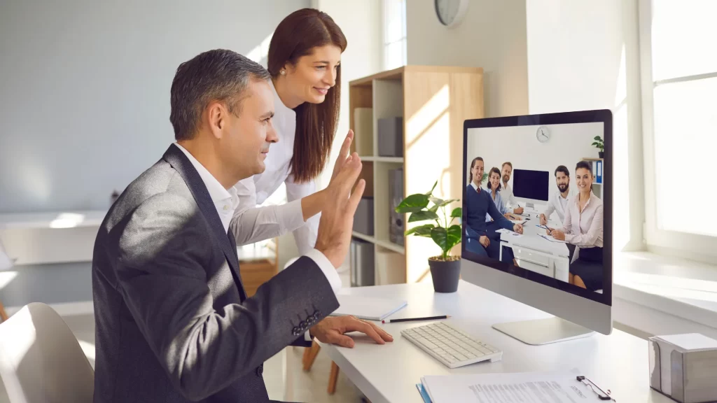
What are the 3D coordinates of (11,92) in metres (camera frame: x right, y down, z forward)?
(-2.62, -0.82, 4.67)

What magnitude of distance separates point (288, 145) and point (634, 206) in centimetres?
140

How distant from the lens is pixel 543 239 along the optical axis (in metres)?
1.40

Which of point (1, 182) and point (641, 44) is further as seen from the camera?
point (1, 182)

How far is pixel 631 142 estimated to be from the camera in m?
2.46

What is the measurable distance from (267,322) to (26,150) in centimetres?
450

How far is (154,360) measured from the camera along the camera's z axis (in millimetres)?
1021

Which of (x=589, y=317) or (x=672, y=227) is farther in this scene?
(x=672, y=227)

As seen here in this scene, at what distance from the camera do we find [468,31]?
113 inches

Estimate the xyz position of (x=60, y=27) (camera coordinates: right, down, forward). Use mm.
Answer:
(-2277, -1330, 4719)

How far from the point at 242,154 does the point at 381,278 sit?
1.90m

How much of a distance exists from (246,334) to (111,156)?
438 cm

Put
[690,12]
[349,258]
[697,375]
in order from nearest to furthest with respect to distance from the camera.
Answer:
[697,375], [690,12], [349,258]

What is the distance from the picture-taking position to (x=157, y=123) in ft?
16.4

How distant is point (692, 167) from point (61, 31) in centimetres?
443

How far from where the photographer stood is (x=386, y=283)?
2992mm

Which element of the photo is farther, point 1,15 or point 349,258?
point 1,15

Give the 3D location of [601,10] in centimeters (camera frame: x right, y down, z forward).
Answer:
(95, -75, 242)

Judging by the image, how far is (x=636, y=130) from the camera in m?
2.46

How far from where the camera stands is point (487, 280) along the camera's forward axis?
1625 millimetres

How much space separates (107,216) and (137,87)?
422 cm

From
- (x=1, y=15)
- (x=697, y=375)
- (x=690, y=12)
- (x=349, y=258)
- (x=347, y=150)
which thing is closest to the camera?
(x=697, y=375)

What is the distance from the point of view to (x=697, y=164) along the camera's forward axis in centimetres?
223
